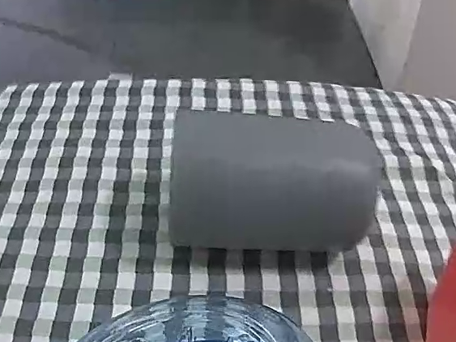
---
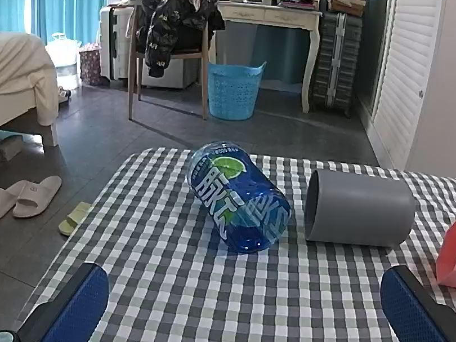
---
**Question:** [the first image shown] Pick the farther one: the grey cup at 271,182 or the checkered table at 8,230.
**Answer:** The checkered table.

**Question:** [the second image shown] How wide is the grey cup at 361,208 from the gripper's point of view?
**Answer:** 7.1 cm.

